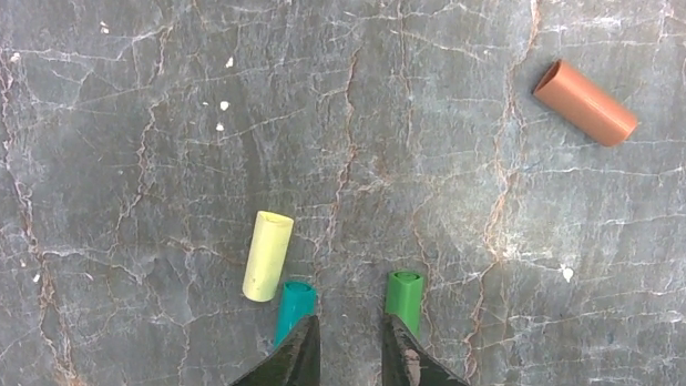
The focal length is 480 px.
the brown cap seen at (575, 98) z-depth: 6in
